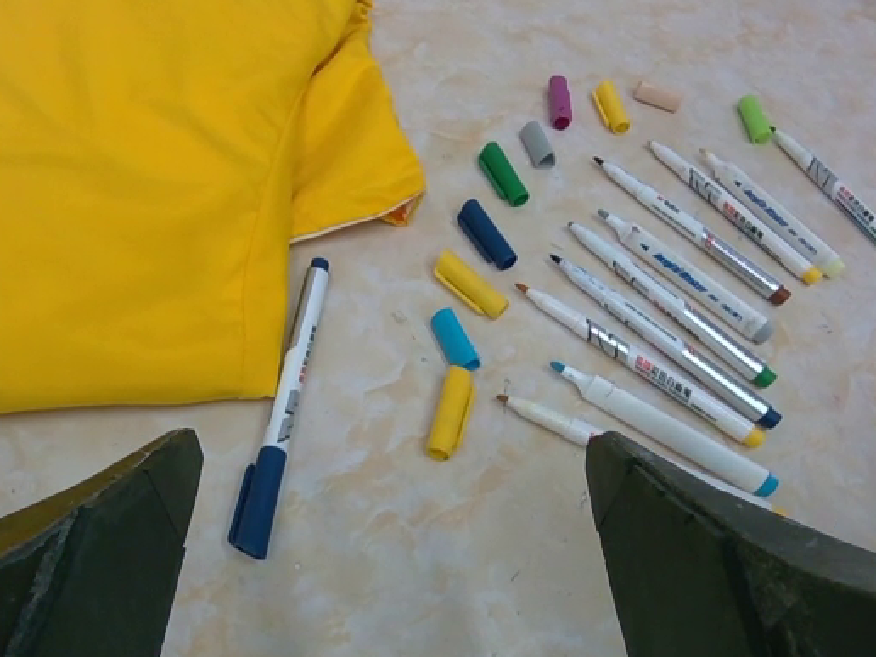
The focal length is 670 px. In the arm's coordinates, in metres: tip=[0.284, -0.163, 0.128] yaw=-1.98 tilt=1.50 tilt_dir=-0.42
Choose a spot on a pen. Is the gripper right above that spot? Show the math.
Pen: at (255, 511)
Going straight down, the gripper lands at: (342, 598)
Offset right in the picture: about -0.034 m
Offset up in the picture: about 0.026 m
Picture right, in the arm's axes = (cos(yaw), sin(yaw)) = (cos(-1.98), sin(-1.98)) = (-0.398, -0.917)
Picture up, in the arm's axes = (-sin(yaw), cos(yaw)) = (0.917, -0.398)
Move = offset right * picture right + offset up * picture up = -0.034 * (-0.398, -0.917) + 0.026 * (0.917, -0.398) = (0.037, 0.021) m
New position = tip + move = (0.284, -0.163) + (0.037, 0.021) = (0.321, -0.142) m
Distance to move = sqrt(0.037^2 + 0.021^2) = 0.043 m
Lined up (within 0.02 m)? 0.043 >= 0.02, so no
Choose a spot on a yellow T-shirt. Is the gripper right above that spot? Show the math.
Yellow T-shirt: at (94, 143)
Going straight down, the gripper lands at: (342, 598)
Offset right in the picture: about -0.116 m
Offset up in the picture: about 0.155 m
Picture right, in the arm's axes = (cos(yaw), sin(yaw)) = (cos(-1.98), sin(-1.98)) = (-0.398, -0.917)
Picture up, in the arm's axes = (-sin(yaw), cos(yaw)) = (0.917, -0.398)
Move = offset right * picture right + offset up * picture up = -0.116 * (-0.398, -0.917) + 0.155 * (0.917, -0.398) = (0.188, 0.045) m
New position = tip + move = (0.284, -0.163) + (0.188, 0.045) = (0.472, -0.118) m
Distance to move = sqrt(0.188^2 + 0.045^2) = 0.193 m
Lined up (within 0.02 m)? 0.193 >= 0.02, so no
